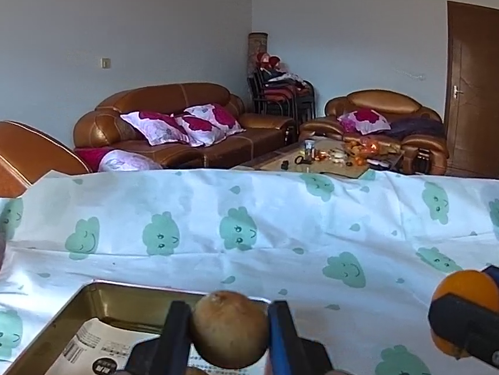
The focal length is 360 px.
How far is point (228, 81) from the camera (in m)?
4.15
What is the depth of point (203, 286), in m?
0.34
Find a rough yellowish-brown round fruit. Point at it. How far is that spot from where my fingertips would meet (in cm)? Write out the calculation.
Where the fingertips would meet: pixel (228, 315), depth ≈ 13.1 cm
Rough yellowish-brown round fruit: pixel (230, 324), depth ≈ 10.6 cm
Ahead = object depth - fingertip depth = 10.6 - 13.1 = -2.5 cm
Right of the fingertips ≈ 0.1 cm
Down from the fingertips ≈ -0.4 cm
Straight-line distance = √(ahead² + right² + down²) = √((-2.5)² + 0.1² + (-0.4)²) = 2.5 cm
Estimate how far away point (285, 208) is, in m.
0.44
